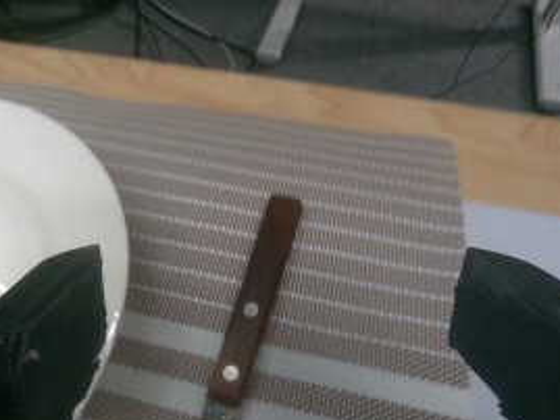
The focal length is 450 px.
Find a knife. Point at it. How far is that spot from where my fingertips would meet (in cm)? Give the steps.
Where the fingertips would meet: at (268, 275), depth ≈ 11.2 cm
Knife: at (250, 317), depth ≈ 18.1 cm
Forward = object depth − fingertip depth = 18.1 − 11.2 = 6.9 cm
Right of the fingertips ≈ -0.2 cm
Down from the fingertips ≈ 2.1 cm
Distance = √(forward² + right² + down²) = √(6.9² + (-0.2)² + 2.1²) = 7.2 cm
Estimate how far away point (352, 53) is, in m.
1.300
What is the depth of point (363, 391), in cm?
17.1
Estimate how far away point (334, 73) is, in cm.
125.6
